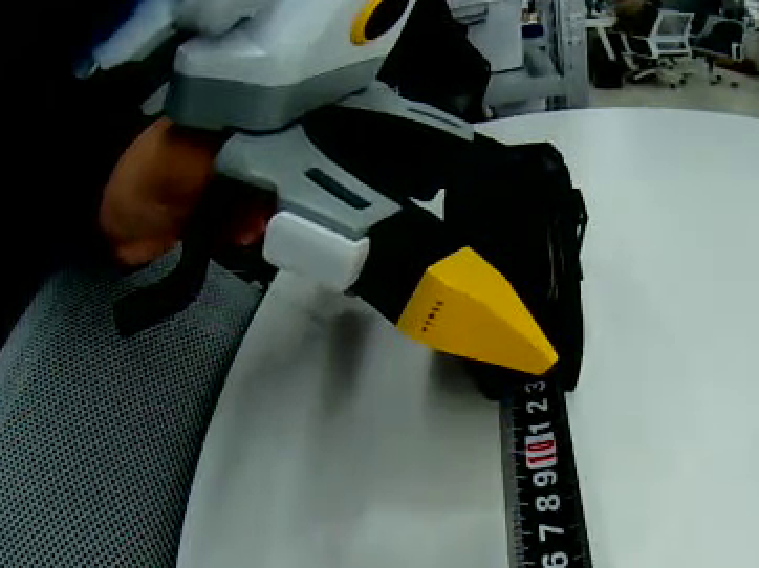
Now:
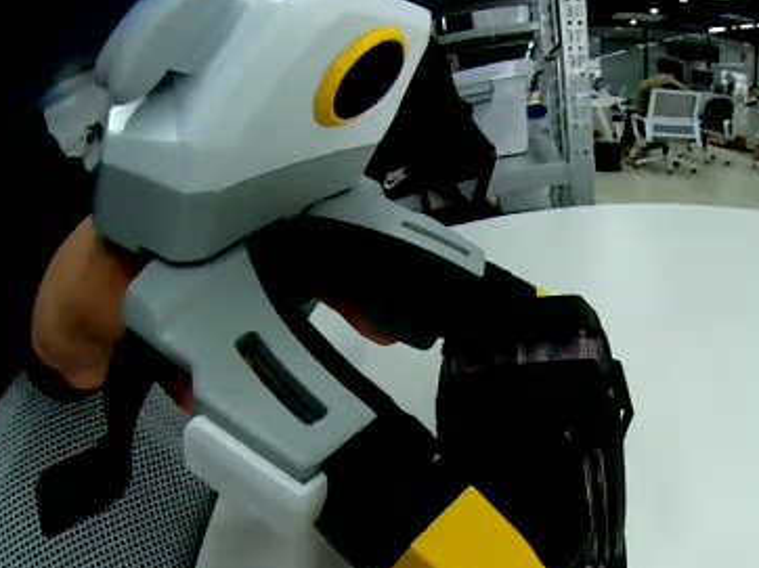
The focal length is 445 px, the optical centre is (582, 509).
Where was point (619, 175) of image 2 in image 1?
[620, 91]
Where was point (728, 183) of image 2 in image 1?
[733, 103]
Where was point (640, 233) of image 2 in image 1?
[626, 131]
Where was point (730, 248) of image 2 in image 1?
[710, 144]
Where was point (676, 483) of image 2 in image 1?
[638, 304]
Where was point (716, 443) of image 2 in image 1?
[675, 278]
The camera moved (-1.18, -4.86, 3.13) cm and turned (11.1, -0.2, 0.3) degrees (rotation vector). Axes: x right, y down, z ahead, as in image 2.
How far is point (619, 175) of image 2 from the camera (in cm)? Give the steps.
In image 1: (620, 91)
Lens distortion: too large to triangulate
Estimated depth ~ 264.4 cm
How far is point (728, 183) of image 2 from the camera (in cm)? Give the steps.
In image 1: (733, 103)
Lens distortion: too large to triangulate
Estimated depth ~ 253.9 cm
